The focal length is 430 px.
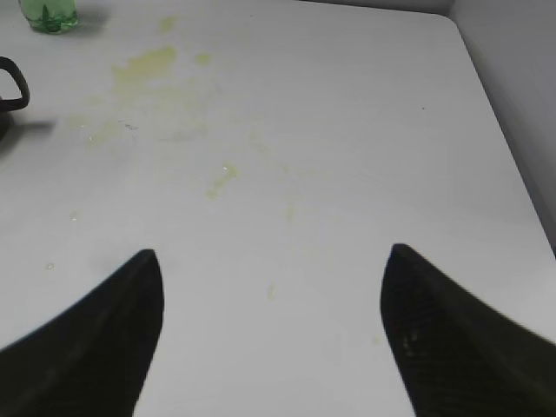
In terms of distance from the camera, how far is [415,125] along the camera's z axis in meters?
0.47

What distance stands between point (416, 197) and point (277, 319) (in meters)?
0.18

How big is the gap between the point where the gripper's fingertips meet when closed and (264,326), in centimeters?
21.0

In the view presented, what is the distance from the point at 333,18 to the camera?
59.8 cm

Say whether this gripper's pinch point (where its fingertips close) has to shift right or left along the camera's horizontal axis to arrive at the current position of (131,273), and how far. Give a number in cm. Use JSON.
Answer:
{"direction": "left", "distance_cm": 3.3}

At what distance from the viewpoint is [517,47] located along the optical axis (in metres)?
0.49

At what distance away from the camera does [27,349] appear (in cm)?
7.3

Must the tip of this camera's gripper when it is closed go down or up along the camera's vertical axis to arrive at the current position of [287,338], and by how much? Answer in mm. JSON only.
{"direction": "down", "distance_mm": 82}

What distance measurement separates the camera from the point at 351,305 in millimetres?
334

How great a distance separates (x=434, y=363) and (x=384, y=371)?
0.776 feet

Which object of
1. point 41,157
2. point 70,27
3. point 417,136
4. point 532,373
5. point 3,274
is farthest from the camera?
point 70,27

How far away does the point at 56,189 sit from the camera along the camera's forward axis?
376mm

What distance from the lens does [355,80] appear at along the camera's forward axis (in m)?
0.51

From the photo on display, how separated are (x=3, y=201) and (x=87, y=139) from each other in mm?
91

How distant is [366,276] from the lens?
35.0cm

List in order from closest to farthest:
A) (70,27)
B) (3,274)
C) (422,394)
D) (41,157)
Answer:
(422,394), (3,274), (41,157), (70,27)

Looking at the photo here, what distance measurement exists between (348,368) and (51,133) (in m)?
0.34

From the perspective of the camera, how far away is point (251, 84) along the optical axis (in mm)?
491

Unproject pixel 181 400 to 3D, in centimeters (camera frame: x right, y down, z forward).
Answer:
(-6.5, 13.7, 28.3)

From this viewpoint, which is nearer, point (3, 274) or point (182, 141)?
point (3, 274)

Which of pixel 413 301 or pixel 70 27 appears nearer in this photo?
pixel 413 301

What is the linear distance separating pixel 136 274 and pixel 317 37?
0.52m

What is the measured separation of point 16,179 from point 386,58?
0.43m

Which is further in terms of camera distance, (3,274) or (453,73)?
(453,73)

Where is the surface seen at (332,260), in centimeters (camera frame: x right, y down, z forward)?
(4.4, 5.7, 35.7)

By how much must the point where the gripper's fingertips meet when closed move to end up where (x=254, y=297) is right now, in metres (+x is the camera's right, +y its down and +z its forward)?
(-0.019, 0.056, 0.209)

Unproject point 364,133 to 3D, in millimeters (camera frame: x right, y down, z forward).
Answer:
(90, -63, 456)
